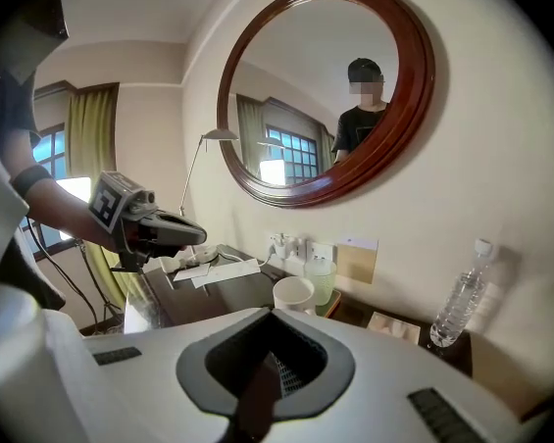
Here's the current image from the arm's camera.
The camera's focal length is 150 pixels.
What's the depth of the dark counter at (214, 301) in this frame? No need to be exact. ~39 cm
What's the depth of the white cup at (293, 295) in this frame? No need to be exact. ~30 cm
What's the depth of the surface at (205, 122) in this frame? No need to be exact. ~78 cm
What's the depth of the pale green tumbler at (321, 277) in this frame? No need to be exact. ~29 cm
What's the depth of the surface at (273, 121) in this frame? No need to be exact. ~43 cm
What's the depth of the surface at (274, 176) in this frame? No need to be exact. ~47 cm
